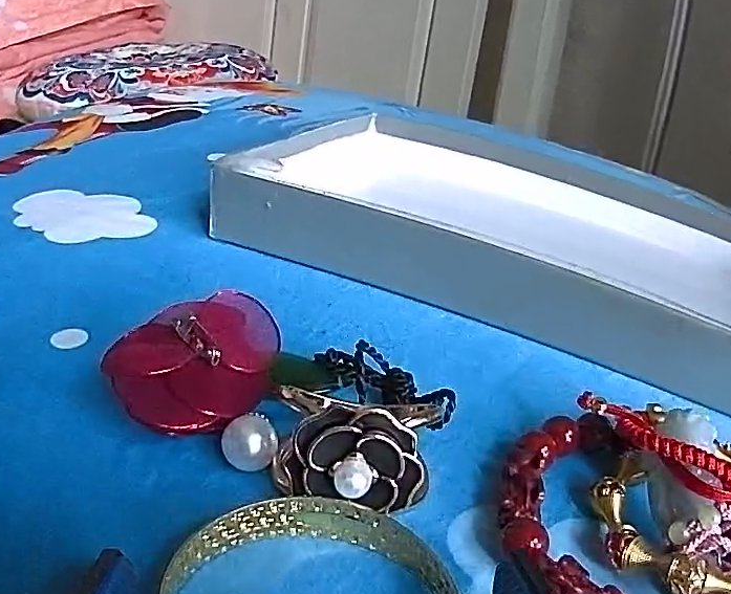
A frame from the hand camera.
Q1. Tell me the distance between the camera and the surface at (x=636, y=298). [inches]
A1. Estimated at 8.2 inches.

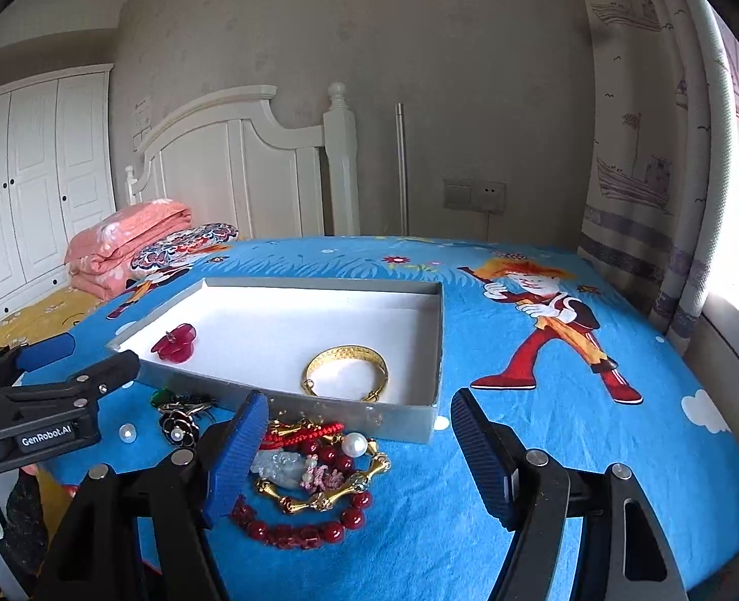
Q2. Tell me the distance between the camera and the surface at (x=519, y=426). [inches]
A2. Estimated at 6.8 inches.

